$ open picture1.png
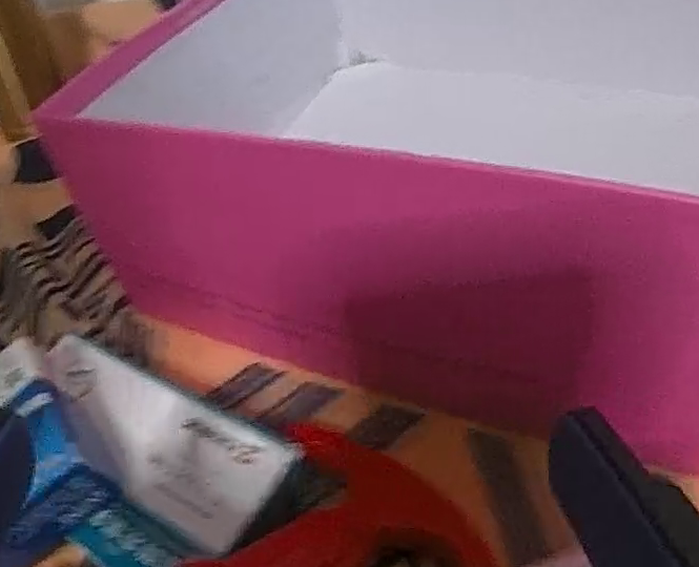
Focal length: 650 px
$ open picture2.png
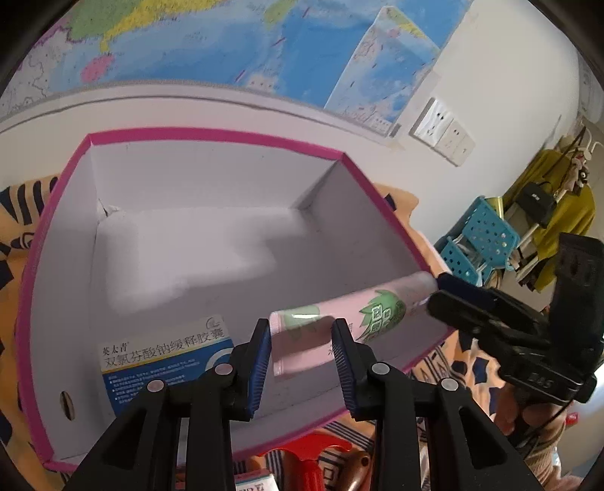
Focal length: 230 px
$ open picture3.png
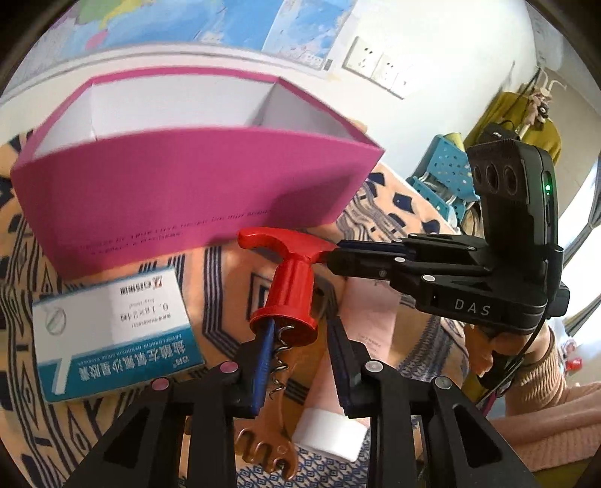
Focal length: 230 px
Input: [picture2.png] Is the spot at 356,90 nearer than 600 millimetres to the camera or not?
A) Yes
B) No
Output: A
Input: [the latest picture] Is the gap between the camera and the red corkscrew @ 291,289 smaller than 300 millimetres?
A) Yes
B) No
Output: A
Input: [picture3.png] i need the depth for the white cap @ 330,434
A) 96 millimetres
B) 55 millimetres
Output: A
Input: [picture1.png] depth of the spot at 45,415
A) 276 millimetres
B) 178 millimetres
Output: B
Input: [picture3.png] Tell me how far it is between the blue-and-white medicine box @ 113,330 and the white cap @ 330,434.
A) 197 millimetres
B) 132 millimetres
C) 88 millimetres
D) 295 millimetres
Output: B
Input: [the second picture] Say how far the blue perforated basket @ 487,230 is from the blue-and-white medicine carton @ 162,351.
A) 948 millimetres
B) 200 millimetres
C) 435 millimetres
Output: A
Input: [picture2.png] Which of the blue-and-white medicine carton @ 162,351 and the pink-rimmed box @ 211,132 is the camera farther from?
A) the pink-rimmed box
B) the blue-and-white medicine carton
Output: A
